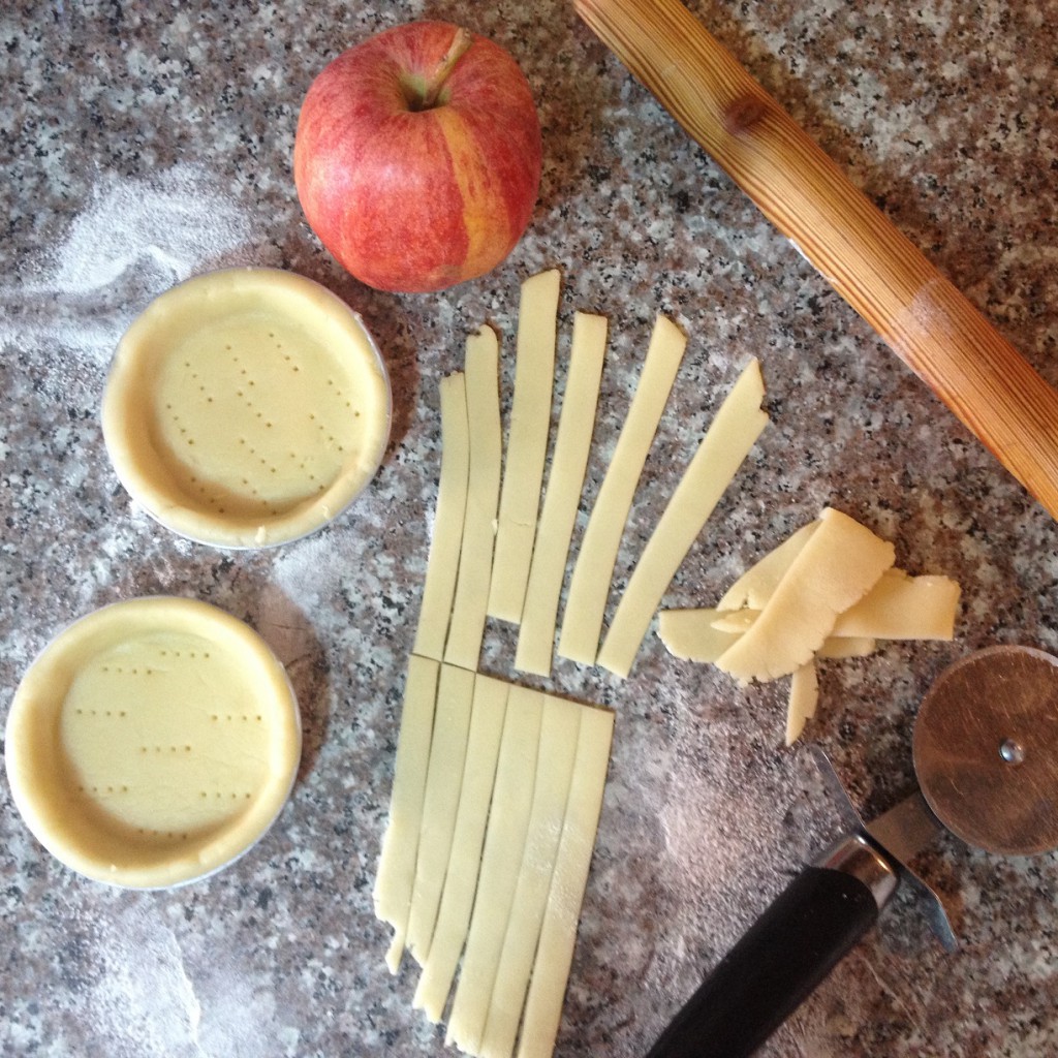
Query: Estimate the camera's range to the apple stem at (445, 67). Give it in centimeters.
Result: 36.7 cm
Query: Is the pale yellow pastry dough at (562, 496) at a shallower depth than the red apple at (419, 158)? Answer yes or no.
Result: no
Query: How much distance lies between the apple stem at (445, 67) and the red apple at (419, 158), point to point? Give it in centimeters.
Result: 2.9 cm
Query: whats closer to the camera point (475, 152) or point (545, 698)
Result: point (475, 152)
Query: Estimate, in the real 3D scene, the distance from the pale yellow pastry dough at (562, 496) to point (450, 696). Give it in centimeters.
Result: 7.3 cm
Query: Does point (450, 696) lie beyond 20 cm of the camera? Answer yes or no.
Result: yes
